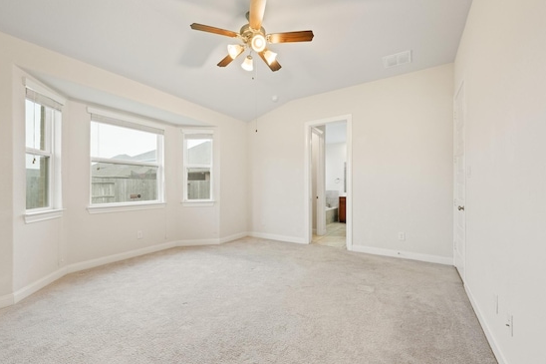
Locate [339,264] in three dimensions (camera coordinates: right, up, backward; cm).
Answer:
(92, -116, -363)

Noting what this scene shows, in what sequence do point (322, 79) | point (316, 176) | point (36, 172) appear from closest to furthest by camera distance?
point (36, 172) < point (322, 79) < point (316, 176)

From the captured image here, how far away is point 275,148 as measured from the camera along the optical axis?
16.9 ft

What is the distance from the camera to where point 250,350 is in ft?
5.76

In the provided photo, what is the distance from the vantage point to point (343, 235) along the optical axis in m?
5.63

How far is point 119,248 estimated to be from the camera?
3771mm

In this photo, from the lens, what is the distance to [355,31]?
286 centimetres

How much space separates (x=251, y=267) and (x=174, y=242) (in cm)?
186

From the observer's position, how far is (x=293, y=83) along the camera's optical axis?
415 cm

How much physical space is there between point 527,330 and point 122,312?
9.20ft

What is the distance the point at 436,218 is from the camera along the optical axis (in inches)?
144

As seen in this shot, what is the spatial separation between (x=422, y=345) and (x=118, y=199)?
161 inches

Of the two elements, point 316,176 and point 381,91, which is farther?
point 316,176

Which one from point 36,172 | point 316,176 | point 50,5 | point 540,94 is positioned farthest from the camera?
point 316,176

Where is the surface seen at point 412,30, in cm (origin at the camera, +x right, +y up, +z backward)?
(153, 167, -285)

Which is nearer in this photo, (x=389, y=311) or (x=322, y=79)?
(x=389, y=311)

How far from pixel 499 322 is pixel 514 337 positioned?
0.94 feet

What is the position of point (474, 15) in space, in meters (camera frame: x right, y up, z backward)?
(1.81, 1.50, -2.35)

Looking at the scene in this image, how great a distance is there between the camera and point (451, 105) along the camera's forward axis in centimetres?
357

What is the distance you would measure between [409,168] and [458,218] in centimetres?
95

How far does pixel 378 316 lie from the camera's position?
2.22 metres

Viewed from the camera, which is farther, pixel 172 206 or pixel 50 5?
pixel 172 206

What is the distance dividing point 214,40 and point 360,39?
1.69 metres
